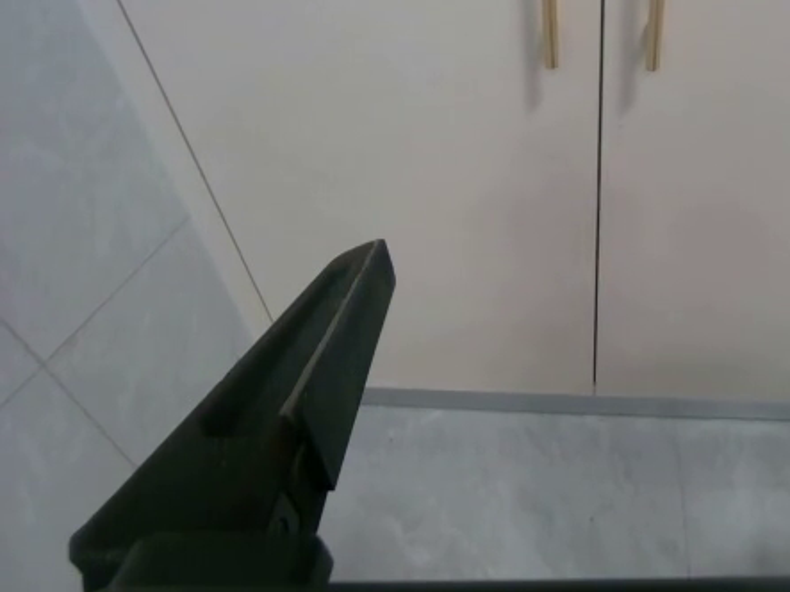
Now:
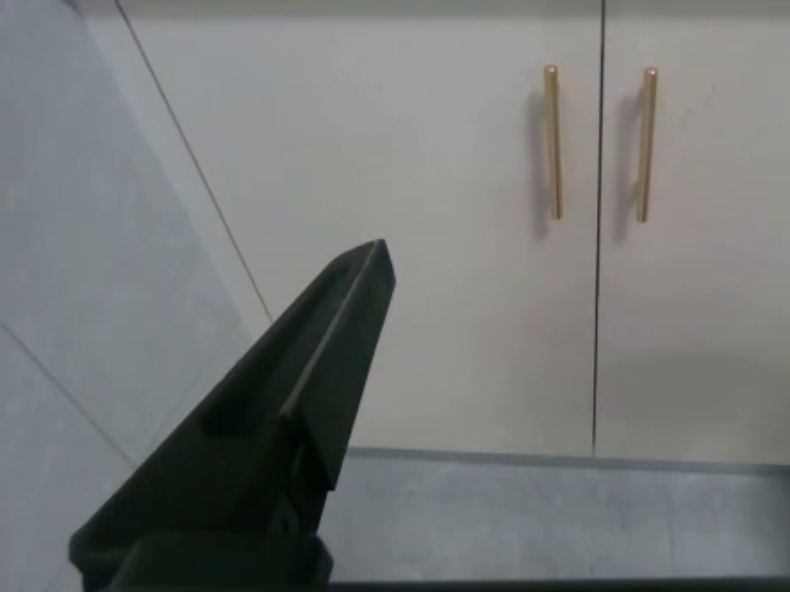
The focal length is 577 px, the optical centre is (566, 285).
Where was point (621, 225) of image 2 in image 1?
[627, 88]
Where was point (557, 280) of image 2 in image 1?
[552, 164]
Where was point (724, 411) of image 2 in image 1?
[742, 335]
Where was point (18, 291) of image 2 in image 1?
out of view
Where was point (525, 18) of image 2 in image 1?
out of view
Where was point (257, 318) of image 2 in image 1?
[212, 220]
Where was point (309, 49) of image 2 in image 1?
out of view
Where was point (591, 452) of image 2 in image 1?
[590, 391]
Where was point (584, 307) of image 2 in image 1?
[583, 200]
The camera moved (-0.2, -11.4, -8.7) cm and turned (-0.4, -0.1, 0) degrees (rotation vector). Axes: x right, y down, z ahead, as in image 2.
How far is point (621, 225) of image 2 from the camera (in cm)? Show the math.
Same point in image 1: (627, 88)
Lens distortion: small
Without the rotation = (627, 88) rotated by (0.4, 0.1, 0) degrees = (628, 83)
Parallax in y = 83 − 225 = -142 px
Pixels from centre = 83 − 285 = -202 px
Depth = (focal length × move down − pixels from centre × move ahead) / parallax = (577 × (-11.4) − (-202) × (-8.7)) / (-142) = (-6577.8 − 1757.4) / (-142) = -8335.2 / (-142) = 58.7 cm
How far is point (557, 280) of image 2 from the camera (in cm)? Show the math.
Same point in image 1: (552, 164)
Lens distortion: small
Without the rotation = (552, 164) rotated by (0.4, 0.1, 0) degrees = (553, 160)
Parallax in y = 160 − 280 = -120 px
Pixels from centre = 160 − 285 = -125 px
Depth = (focal length × move down − pixels from centre × move ahead) / parallax = (577 × (-11.4) − (-125) × (-8.7)) / (-120) = (-6577.8 − 1087.5) / (-120) = -7665.3 / (-120) = 63.9 cm
